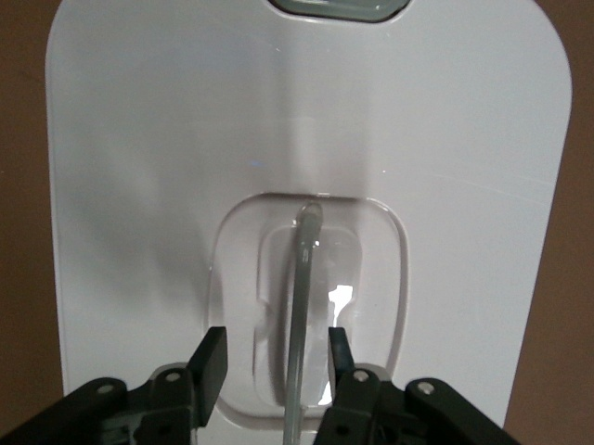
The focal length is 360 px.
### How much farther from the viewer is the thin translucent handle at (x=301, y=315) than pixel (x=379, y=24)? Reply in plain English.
By about 3.7cm.

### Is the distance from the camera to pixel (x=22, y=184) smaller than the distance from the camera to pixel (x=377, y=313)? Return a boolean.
False

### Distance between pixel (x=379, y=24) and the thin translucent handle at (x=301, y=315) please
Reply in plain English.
15.2cm

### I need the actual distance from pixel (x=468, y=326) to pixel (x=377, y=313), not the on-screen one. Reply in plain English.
Just about 5.3cm.

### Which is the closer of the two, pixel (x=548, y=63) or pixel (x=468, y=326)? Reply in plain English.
Going with pixel (x=548, y=63).

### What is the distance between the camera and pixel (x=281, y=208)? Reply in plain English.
That's 18.6cm.

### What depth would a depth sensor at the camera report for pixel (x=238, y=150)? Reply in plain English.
Maybe 17.7cm.

